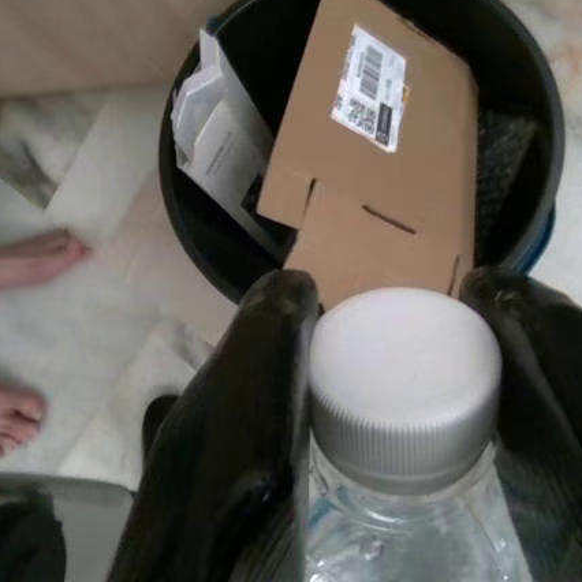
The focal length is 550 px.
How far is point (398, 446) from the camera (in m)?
0.070
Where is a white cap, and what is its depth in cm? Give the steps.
Position in the image: (405, 359)
Edges: (405, 288), (405, 493)
Size in the image = 493 - 288 = 205 px
Real size: about 2.9 cm
Distance = focal length * real size / size in the image = 550 * 2.9 / 205 = 7.8 cm
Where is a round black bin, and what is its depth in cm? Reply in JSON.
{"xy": [262, 34], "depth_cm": 47.6}
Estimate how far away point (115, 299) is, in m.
0.737
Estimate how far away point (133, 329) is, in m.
0.726
